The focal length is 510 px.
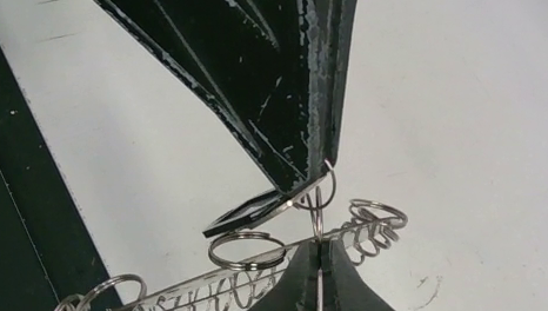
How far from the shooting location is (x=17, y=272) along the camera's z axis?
38.0cm

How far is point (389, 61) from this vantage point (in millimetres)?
564

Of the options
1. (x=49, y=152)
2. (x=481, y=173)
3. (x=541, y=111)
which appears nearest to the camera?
(x=49, y=152)

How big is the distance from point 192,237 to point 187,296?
0.049m

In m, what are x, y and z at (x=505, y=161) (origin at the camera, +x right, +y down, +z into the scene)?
(0.254, 0.007, 0.535)

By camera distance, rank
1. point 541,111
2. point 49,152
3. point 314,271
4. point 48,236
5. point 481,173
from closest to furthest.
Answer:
point 314,271
point 48,236
point 49,152
point 481,173
point 541,111

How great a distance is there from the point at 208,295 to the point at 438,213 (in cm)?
23.6

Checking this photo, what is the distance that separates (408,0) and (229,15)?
0.554 metres

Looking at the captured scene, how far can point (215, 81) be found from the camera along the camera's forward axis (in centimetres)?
12.5

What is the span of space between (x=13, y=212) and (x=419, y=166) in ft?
1.184

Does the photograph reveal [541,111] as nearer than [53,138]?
No

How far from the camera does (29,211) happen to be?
0.404 meters

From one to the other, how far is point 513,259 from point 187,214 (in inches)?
12.53

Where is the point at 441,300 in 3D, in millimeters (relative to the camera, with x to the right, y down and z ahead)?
(153, 132, 443)

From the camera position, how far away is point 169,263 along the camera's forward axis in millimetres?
407

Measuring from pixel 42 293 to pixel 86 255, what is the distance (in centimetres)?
3.9

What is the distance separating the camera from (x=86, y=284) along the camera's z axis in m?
0.387

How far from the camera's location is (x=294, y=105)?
0.120 meters

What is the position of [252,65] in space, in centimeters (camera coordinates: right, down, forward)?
(-0.5, -2.1, 11.9)

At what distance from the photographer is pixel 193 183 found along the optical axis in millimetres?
443

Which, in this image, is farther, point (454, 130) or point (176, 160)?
point (454, 130)

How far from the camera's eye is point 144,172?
43.8 cm

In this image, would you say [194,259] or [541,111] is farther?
[541,111]
